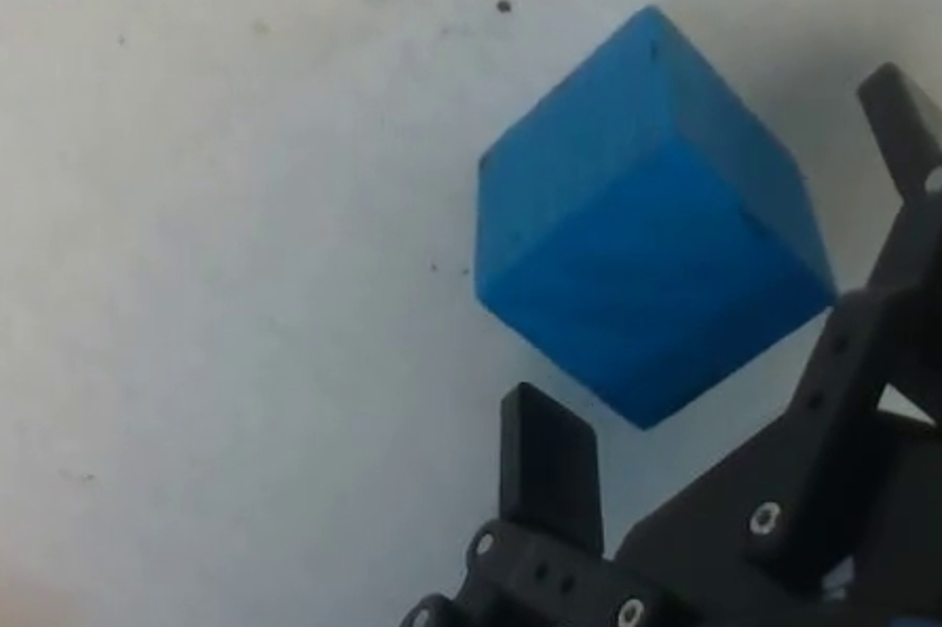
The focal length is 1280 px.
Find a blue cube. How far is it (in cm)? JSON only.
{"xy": [651, 252], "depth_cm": 22.3}
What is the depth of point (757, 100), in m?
0.266
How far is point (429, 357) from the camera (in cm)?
31.1
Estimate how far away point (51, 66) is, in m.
0.258
